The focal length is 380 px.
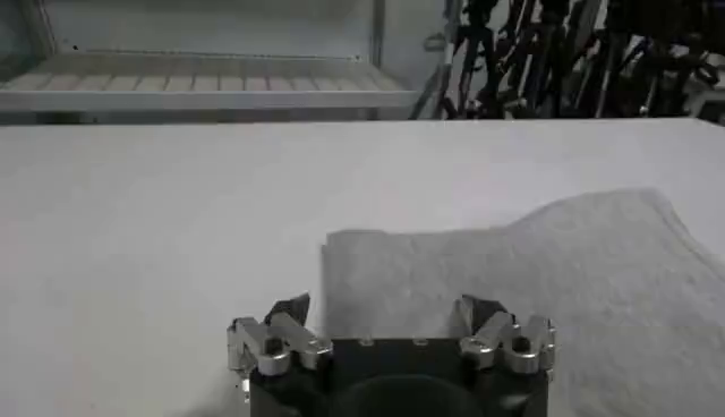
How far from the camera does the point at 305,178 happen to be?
39.8 cm

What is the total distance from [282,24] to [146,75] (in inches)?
16.93

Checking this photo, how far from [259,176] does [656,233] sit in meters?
0.39

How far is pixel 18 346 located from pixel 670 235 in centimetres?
49.3

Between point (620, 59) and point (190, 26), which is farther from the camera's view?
point (620, 59)

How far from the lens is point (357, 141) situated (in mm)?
499

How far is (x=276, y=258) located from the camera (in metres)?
0.29

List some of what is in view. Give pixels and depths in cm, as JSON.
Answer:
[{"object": "folded shirt", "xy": [532, 283], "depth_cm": 27.8}]

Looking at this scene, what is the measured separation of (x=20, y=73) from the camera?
84.4 centimetres

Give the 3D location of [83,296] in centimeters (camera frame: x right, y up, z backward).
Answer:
(-18.0, -5.3, -23.8)

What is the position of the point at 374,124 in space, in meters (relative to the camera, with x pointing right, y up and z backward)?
(0.016, 0.133, -0.559)

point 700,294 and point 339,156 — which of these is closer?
point 700,294

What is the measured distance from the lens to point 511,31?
0.97 meters

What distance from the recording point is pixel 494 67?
102.2 centimetres

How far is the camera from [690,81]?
130.5 centimetres

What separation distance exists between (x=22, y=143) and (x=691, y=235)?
0.70m

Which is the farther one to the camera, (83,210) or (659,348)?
(83,210)

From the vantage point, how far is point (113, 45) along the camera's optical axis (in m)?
1.03
